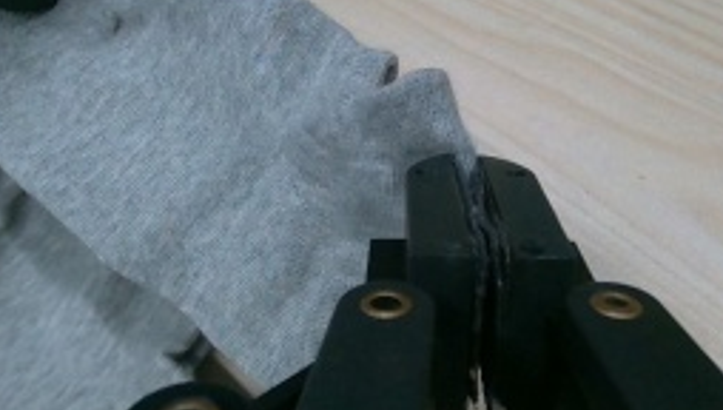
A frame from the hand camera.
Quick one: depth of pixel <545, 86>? 189 millimetres
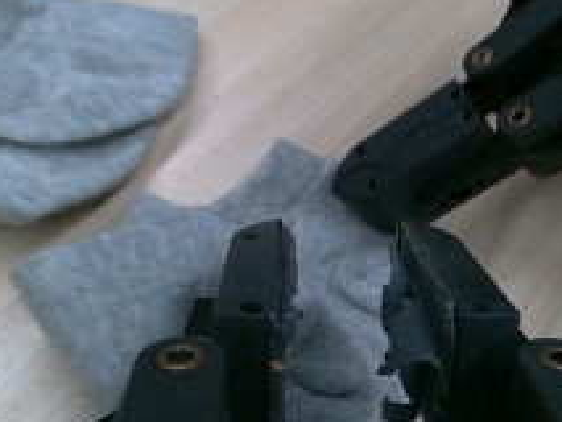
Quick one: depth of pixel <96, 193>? 147 millimetres
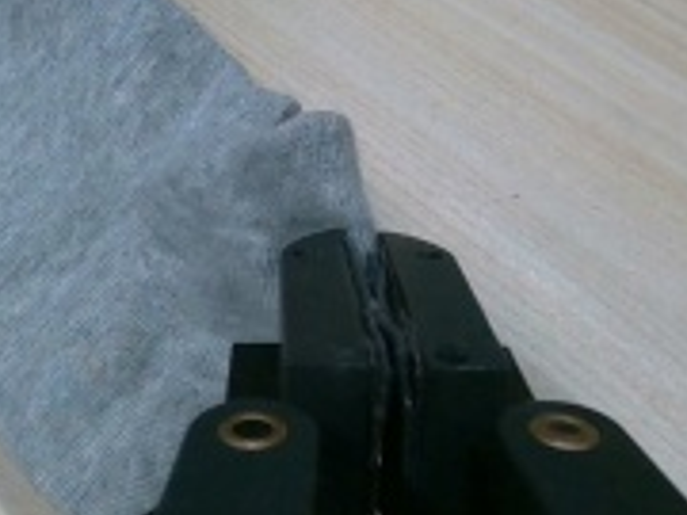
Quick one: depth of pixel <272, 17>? 196 millimetres
